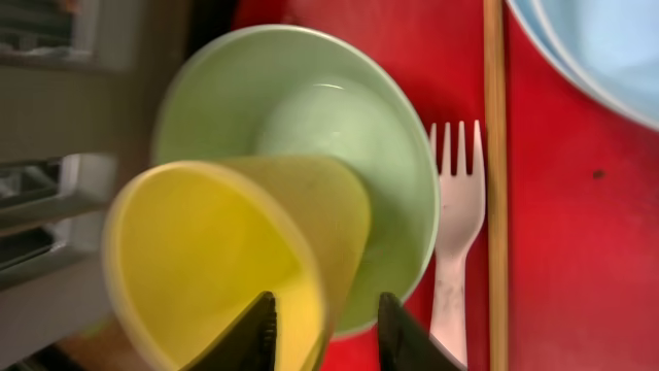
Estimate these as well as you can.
left or right: which way does the red tray at x=582, y=154 go to reach the white fork at x=463, y=186?
Left.

robot gripper, avoid the white fork at x=463, y=186: which vertical image direction?
Down.

Based on this camera view, which vertical direction (up or down) moves the gripper away from the red tray at x=582, y=154?
Down.

